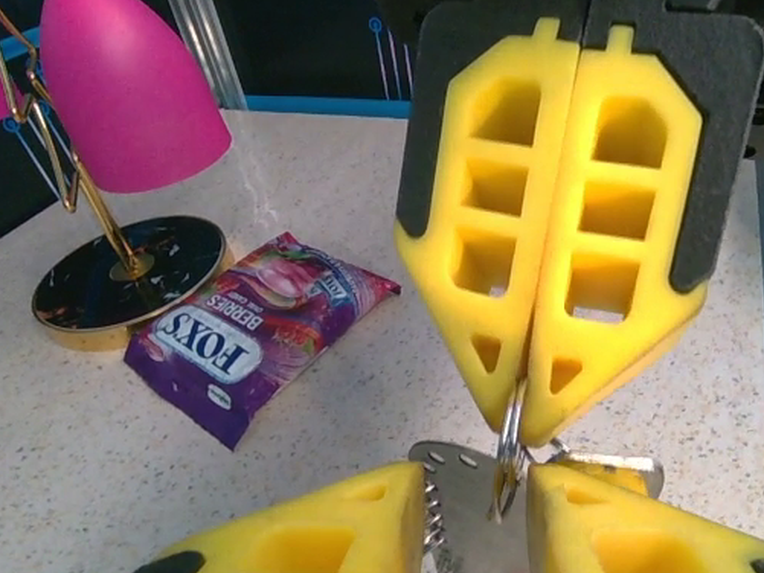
Sanity check: how long is the purple snack packet really? Use mm. A rough figure will do.
Answer:
The real-world length of the purple snack packet comes to approximately 150 mm.
what is distance of the purple snack packet to the camera
Use mm. A rough figure will do.
Answer:
The camera depth at the purple snack packet is 392 mm.
